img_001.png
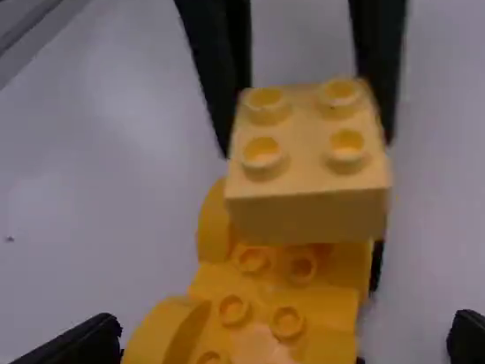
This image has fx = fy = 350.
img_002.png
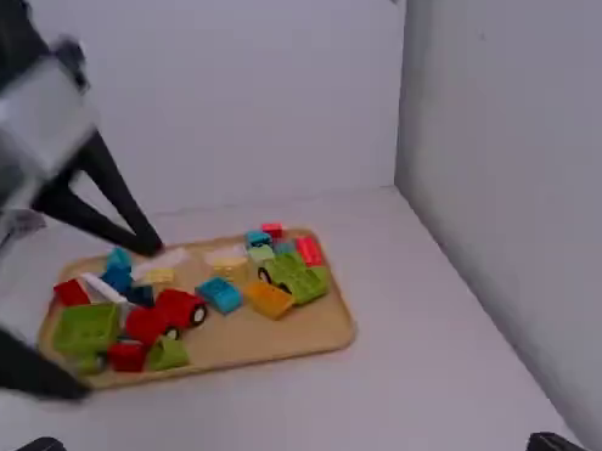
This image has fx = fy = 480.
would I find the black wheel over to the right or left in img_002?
left
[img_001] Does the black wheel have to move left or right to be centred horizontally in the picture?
left
